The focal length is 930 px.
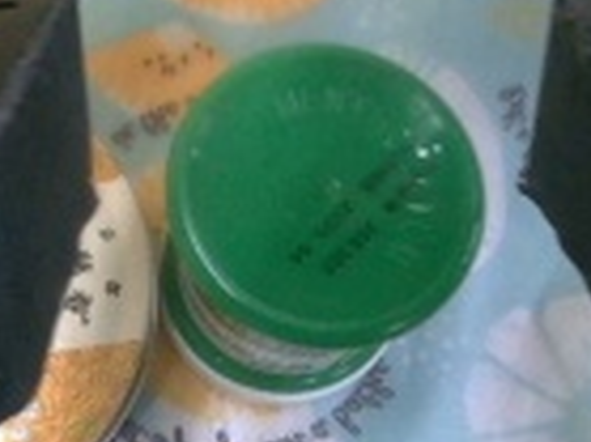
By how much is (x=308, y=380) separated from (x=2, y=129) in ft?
0.254

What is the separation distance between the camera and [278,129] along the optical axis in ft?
0.382

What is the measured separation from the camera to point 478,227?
0.381 ft

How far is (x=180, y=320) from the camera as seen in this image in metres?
0.144

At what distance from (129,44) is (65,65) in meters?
0.078

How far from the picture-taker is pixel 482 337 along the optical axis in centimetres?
16.5

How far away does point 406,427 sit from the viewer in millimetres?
159

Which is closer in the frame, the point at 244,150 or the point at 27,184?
the point at 27,184

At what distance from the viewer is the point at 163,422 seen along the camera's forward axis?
0.505ft

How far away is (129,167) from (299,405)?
0.169ft

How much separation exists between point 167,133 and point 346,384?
2.17 inches

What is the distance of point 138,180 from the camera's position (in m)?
0.165

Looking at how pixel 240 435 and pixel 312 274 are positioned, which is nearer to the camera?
pixel 312 274

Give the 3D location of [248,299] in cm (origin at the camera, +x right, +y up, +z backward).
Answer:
(-0.6, -0.9, -11.0)

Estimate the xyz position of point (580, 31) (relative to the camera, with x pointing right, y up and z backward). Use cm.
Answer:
(3.1, 2.1, -10.1)

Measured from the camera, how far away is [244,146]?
115mm

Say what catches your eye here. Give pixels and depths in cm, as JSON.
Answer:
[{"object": "green-lidded jar", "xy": [316, 240], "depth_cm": 11.3}, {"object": "round metal tin", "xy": [53, 431], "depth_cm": 13.0}]
